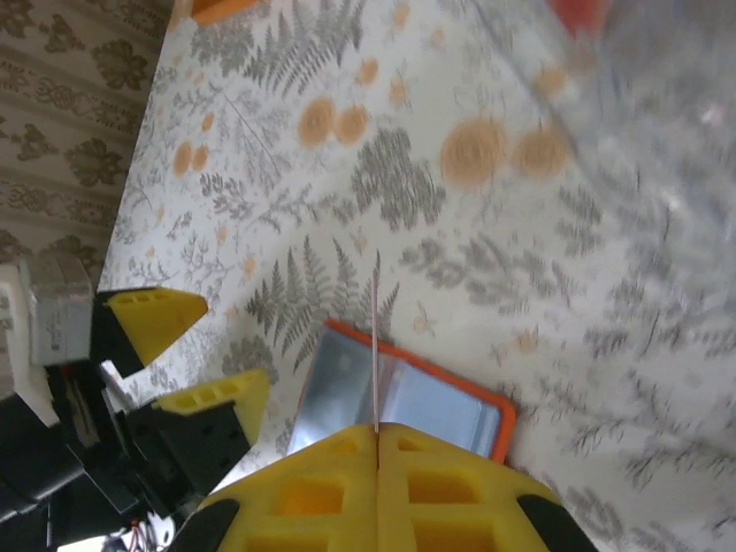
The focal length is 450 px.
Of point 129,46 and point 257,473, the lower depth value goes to point 257,473.
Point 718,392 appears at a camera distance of 172 mm.
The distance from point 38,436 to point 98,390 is 37 mm.
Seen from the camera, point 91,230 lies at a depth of 646 mm.
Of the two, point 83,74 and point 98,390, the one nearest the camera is point 98,390.
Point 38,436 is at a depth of 222 mm.
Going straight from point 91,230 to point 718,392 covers 727 mm.
